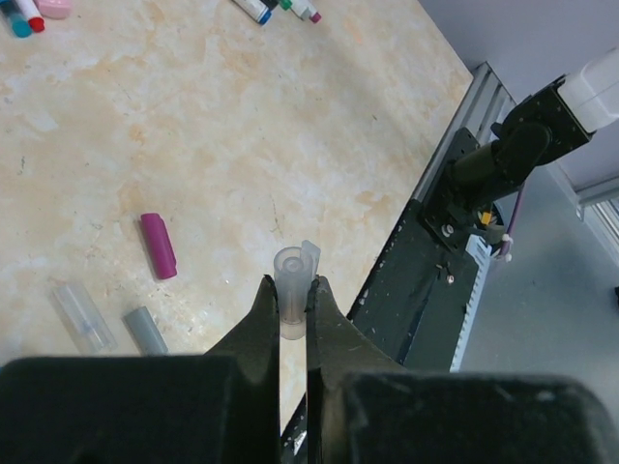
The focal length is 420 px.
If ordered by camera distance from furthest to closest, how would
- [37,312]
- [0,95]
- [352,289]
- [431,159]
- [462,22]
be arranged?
1. [462,22]
2. [431,159]
3. [352,289]
4. [0,95]
5. [37,312]

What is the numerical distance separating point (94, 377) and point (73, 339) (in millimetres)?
221

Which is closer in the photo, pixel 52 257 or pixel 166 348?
pixel 52 257

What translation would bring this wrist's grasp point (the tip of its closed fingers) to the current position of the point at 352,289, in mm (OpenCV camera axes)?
(41, 30, 208)

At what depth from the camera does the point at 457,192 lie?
479mm

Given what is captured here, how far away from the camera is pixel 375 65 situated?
0.492m

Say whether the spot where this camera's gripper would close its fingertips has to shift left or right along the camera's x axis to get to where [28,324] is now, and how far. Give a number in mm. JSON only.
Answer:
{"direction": "left", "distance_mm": 141}

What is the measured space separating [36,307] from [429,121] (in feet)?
1.525

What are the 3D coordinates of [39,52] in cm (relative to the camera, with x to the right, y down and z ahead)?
(-17.0, -11.3, 25.5)

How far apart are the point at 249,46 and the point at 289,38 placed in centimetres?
5.8

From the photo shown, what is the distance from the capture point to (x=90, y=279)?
23.4cm

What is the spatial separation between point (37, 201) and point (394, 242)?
0.296 meters

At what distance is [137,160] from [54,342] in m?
0.123

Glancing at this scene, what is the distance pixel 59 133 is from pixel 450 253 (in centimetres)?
37.3

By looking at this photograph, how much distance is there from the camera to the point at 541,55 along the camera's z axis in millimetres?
658

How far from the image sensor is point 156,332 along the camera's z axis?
241 millimetres

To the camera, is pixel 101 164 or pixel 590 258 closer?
pixel 101 164

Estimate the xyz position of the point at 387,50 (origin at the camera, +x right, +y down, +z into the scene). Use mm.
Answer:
(96, -225, 519)

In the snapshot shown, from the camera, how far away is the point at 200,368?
0.035m

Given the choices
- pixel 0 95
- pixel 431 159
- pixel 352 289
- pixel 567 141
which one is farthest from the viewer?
pixel 431 159

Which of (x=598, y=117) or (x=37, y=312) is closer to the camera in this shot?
(x=37, y=312)

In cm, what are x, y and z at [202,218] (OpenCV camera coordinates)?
(-7.5, -0.9, 29.0)

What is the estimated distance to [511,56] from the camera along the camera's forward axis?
67.8 cm

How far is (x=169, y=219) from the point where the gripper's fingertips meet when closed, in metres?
0.157

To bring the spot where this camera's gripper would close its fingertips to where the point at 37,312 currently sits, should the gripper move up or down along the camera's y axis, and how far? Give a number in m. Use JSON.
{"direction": "down", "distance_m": 0.023}

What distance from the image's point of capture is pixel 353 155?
16.30 inches

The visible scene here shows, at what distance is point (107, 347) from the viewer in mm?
228
